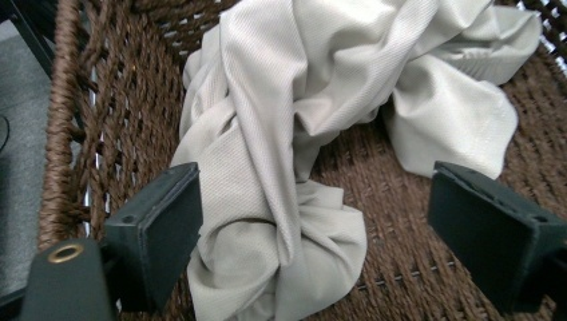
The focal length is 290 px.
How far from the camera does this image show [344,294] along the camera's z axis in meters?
0.160

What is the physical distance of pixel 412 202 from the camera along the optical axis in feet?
0.589

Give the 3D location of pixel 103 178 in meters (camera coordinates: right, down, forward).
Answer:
(-0.069, 0.007, 0.110)

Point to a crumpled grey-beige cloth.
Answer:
(294, 134)

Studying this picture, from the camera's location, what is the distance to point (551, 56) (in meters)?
0.192

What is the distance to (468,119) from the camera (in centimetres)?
16.0

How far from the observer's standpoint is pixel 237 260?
124mm

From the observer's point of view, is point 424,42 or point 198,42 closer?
point 424,42

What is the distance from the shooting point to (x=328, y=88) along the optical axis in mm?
156

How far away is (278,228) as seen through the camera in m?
0.125

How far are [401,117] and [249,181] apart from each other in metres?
0.096

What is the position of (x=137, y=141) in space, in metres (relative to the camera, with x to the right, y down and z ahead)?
(-0.071, -0.010, 0.140)

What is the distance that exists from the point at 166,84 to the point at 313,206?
0.402ft

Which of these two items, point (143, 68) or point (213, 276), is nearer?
point (213, 276)

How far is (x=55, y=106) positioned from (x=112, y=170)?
3.1cm

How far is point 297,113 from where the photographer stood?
148 mm

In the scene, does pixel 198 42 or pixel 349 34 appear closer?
pixel 349 34
